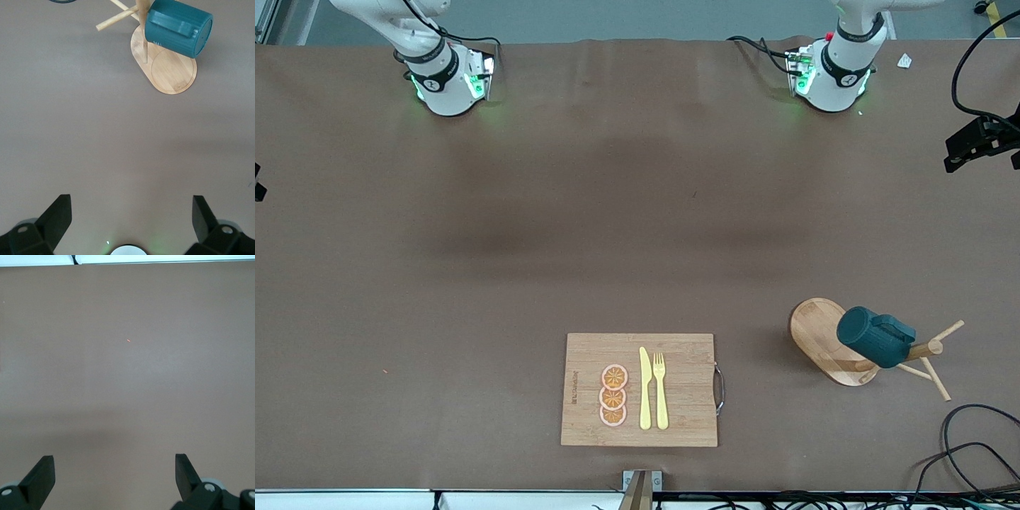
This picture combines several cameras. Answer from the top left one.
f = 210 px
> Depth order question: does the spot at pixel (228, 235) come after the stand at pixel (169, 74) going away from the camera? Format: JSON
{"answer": false}
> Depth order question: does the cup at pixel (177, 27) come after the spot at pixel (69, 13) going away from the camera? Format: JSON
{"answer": false}
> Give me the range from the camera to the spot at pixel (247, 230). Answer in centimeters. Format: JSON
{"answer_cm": 65.8}
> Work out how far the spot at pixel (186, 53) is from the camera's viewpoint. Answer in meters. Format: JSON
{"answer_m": 0.358}
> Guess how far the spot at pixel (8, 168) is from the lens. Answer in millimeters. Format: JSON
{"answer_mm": 706}
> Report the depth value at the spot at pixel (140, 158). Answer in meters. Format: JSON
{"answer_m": 0.650}
